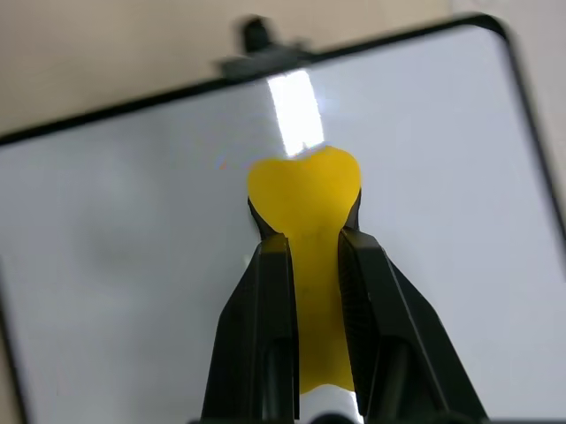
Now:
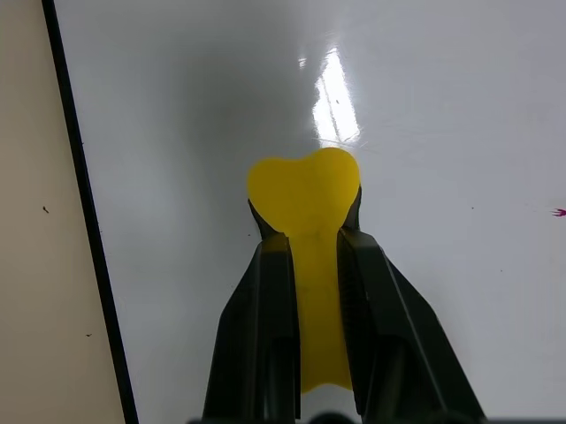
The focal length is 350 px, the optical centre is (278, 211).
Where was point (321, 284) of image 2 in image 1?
moved
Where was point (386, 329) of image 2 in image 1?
on the gripper
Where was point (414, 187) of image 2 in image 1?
hidden
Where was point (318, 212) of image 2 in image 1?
moved
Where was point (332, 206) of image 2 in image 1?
moved
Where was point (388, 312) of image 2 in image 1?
on the gripper
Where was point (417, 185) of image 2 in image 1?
hidden
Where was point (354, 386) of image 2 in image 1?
on the gripper
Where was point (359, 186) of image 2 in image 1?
moved
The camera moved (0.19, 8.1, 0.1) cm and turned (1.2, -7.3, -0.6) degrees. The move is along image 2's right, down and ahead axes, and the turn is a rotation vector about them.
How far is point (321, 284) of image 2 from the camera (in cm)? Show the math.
In image 1: it moved, so can't triangulate
Estimated depth: about 9.3 cm
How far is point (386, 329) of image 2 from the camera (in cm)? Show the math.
In image 1: it moves with the camera, so can't triangulate
Estimated depth: about 6.2 cm
